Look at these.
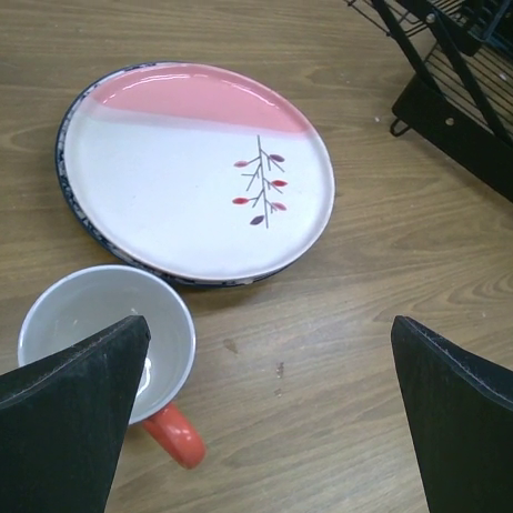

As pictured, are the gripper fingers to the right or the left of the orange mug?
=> Right
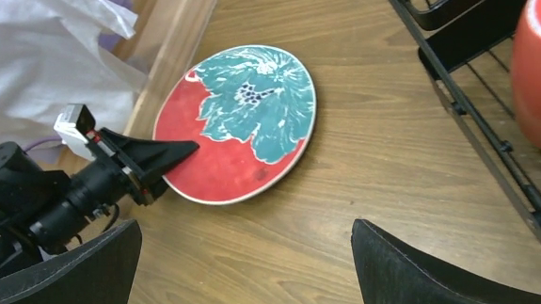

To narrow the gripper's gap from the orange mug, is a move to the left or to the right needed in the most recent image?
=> Right
